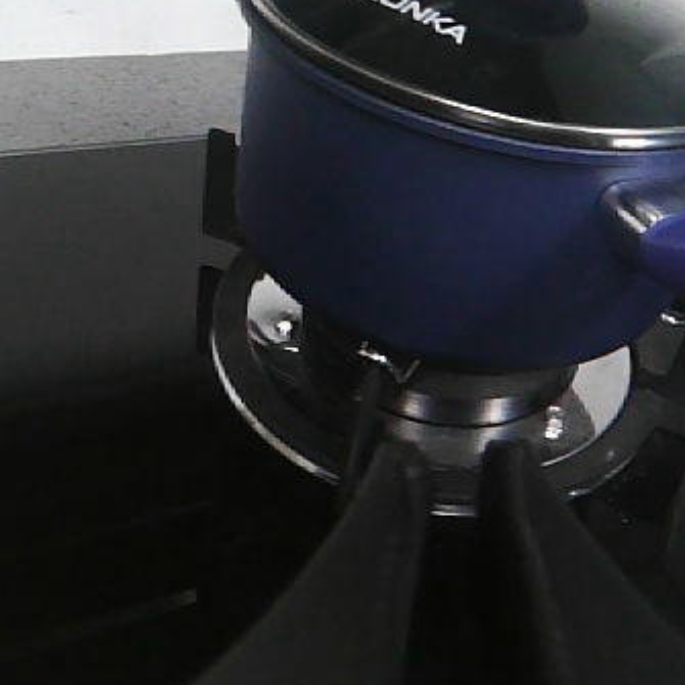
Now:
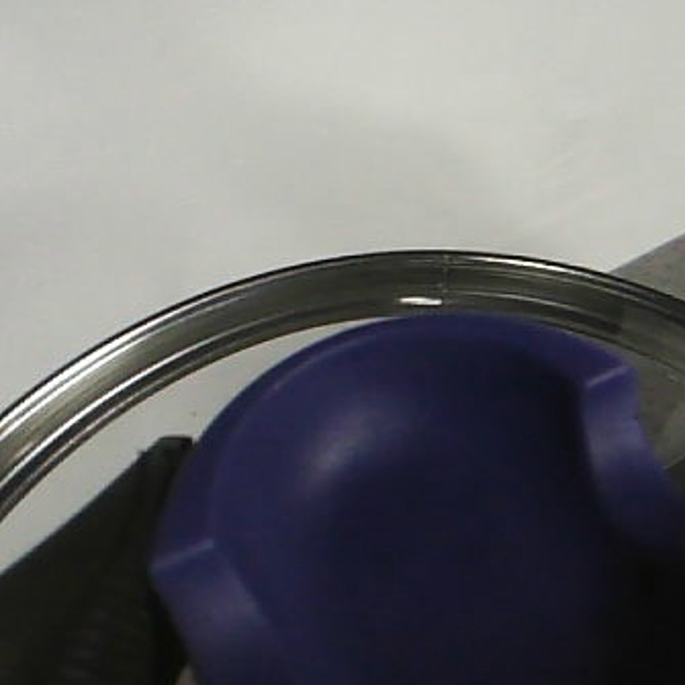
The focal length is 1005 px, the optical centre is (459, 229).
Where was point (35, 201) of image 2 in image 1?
out of view
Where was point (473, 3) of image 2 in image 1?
out of view
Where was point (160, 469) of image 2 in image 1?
on the gripper
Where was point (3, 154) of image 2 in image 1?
out of view
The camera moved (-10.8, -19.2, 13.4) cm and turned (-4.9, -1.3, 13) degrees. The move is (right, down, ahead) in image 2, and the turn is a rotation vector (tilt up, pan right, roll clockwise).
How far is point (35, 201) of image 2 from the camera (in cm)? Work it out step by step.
In image 1: out of view, so can't triangulate
Depth ~ 29.7 cm
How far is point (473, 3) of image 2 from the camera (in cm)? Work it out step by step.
In image 1: out of view, so can't triangulate
Depth ~ 35.4 cm
